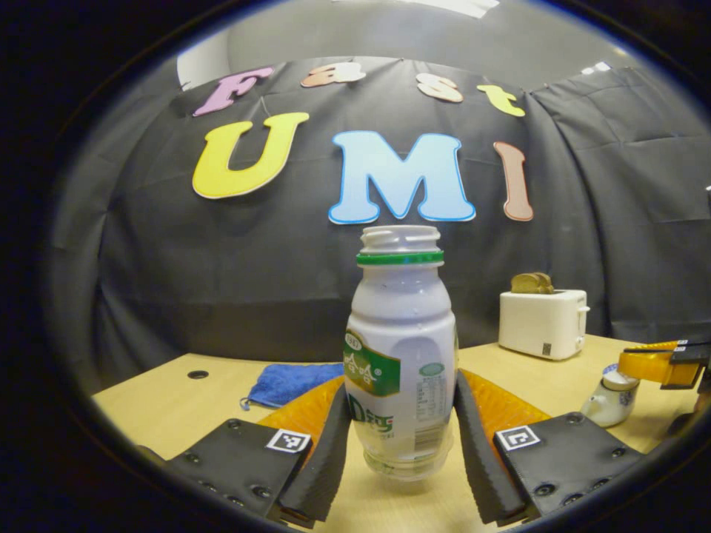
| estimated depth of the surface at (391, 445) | 9.3 cm |
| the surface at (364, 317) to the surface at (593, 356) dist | 59.8 cm |
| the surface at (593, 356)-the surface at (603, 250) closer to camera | The surface at (593, 356) |
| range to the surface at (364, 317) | 9.6 cm |
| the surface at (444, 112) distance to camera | 60.4 cm |
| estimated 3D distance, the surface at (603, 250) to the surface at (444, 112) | 81.0 cm |
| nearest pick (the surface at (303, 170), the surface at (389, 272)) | The surface at (389, 272) |
